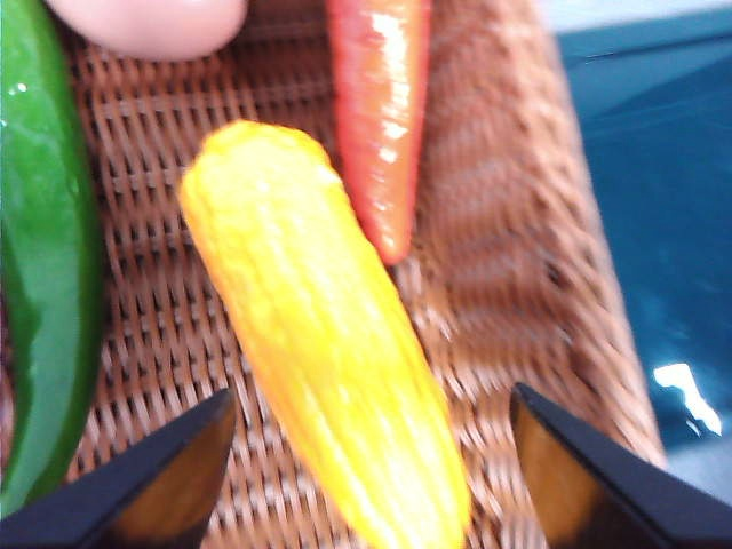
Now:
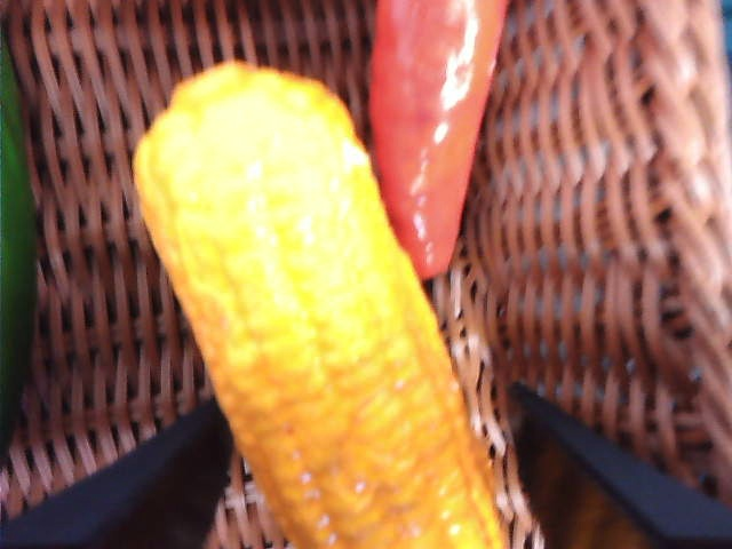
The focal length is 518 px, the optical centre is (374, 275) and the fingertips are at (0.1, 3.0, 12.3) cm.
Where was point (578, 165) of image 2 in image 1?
[486, 173]
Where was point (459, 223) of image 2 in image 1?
[413, 224]
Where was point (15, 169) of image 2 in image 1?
[88, 200]
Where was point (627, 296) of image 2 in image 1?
[527, 263]
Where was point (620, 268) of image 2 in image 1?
[520, 243]
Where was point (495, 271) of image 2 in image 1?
[444, 259]
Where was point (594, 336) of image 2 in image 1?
[509, 295]
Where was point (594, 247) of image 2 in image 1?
[502, 230]
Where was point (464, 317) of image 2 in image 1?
[425, 296]
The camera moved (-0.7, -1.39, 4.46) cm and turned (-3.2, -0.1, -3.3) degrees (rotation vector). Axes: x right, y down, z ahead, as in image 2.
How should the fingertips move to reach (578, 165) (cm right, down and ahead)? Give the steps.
Match in image 1: (486, 173)
Lens distortion: small
Corrected for the turn = (486, 173) rotated by (3.2, 0.1, 3.3) degrees = (495, 149)
Shift in x = 495 - 578 = -83 px
Pixels from centre = 495 - 374 = 121 px
Depth = (focal length * move right - pixels from centre * move ahead) / shift = (518 * (-0.7) - 121 * 4.46) / (-83) = (-362.6 - 539.66) / (-83) = -902.26 / (-83) = 10.9 cm
Right of the camera = (x - centre x) * depth / focal length = (578 - 374) * 10.9 / 518 = 4.3 cm
Down from the camera = (y - centre y) * depth / focal length = (165 - 275) * 10.9 / 518 = -2.3 cm
Offset = (right, down, depth) - fingertips = (4.3, -2.3, 10.9) - (0.1, 3.0, 12.3) = (4.2, -5.3, -1.4) cm
Between the fingers? no
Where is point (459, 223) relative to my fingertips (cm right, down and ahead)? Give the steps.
Match in image 1: (413, 224)
Lens distortion: small
Corrected for the turn = (413, 224) rotated by (3.2, 0.1, 3.3) degrees = (418, 197)
Shift in x = 418 - 459 = -41 px
Pixels from centre = 418 - 374 = 44 px
Depth = (focal length * move right - pixels from centre * move ahead) / shift = (518 * (-0.7) - 44 * 4.46) / (-41) = (-362.6 - 196.24) / (-41) = -558.84 / (-41) = 13.6 cm
Right of the camera = (x - centre x) * depth / focal length = (459 - 374) * 13.6 / 518 = 2.2 cm
Down from the camera = (y - centre y) * depth / focal length = (223 - 275) * 13.6 / 518 = -1.4 cm
Offset = (right, down, depth) - fingertips = (2.2, -1.4, 13.6) - (0.1, 3.0, 12.3) = (2.1, -4.4, 1.3) cm
Between the fingers? no
